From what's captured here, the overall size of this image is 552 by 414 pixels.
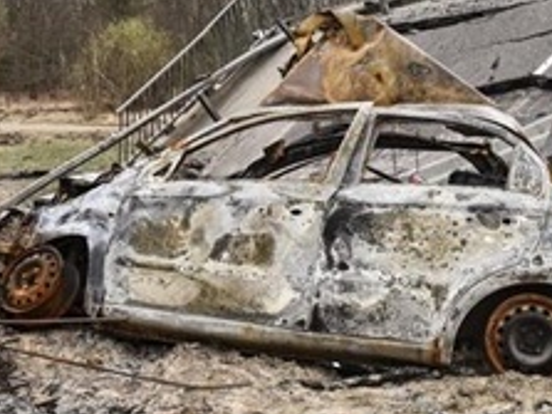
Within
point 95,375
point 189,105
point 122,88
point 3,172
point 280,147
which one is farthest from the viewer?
point 122,88

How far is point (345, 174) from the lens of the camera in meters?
5.72

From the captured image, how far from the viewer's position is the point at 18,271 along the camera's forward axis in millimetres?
6376

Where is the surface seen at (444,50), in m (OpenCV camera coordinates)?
(2.17, -2.01, 12.66)

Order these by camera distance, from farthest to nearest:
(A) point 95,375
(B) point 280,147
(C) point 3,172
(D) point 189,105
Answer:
(C) point 3,172 > (D) point 189,105 > (B) point 280,147 > (A) point 95,375

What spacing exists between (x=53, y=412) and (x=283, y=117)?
2.22 m

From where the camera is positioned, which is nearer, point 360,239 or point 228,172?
point 360,239

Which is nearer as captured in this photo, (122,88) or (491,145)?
(491,145)

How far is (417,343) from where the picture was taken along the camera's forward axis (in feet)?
17.6

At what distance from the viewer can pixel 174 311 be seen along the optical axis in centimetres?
581

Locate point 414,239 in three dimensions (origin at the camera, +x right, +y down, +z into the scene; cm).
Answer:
(76, 17, 546)

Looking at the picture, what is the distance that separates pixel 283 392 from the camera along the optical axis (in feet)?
17.1

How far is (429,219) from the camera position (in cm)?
547

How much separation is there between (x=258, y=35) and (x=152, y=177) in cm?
980

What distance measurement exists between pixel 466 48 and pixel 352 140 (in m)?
7.08

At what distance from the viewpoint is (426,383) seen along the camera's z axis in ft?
17.5

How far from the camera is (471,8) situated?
14.2 m

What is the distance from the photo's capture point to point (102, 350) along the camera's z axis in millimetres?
5946

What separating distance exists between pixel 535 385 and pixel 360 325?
0.96 m

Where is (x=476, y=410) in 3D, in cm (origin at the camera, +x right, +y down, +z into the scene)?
(97, 97, 486)

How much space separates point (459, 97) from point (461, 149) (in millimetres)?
1331

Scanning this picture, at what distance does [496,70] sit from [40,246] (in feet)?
21.6
